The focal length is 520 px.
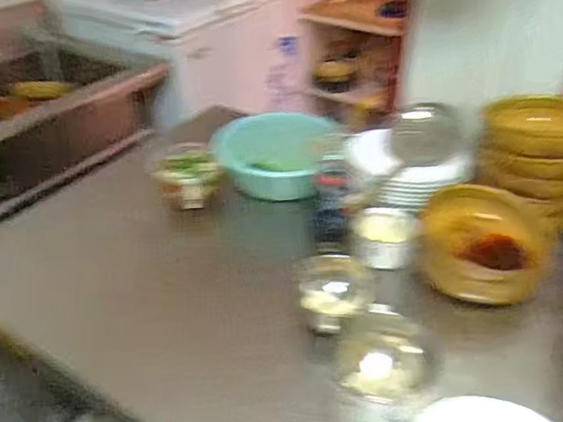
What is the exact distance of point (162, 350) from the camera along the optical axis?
1.13 m

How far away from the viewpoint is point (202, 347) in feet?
3.74

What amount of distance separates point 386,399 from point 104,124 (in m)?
1.45

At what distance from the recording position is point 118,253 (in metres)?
1.13

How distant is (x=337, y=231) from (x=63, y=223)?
577 mm

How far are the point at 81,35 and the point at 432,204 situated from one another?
1436mm

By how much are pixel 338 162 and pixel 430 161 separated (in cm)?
26.8

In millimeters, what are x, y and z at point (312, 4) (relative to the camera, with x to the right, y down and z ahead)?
(130, -877, 2205)

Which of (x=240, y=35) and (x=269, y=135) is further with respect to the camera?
(x=240, y=35)

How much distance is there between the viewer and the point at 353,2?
221.4 centimetres

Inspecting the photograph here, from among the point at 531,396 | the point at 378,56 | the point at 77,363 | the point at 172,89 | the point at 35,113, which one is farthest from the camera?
the point at 378,56

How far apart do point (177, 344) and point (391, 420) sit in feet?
2.07

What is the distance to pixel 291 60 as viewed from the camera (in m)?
2.29

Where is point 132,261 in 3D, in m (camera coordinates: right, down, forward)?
(-0.327, 0.112, 1.138)

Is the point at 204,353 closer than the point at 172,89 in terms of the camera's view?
Yes

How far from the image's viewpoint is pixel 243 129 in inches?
43.97

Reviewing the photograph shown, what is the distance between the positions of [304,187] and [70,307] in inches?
21.59

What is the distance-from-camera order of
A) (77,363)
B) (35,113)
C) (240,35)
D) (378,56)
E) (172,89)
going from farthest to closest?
(378,56)
(240,35)
(172,89)
(35,113)
(77,363)

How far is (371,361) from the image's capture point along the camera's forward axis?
671mm

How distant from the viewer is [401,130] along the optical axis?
104.9 centimetres

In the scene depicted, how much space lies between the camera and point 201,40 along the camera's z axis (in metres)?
1.85

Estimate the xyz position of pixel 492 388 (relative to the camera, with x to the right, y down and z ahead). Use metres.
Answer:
(0.344, 0.289, 0.846)

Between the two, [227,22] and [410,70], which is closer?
[410,70]
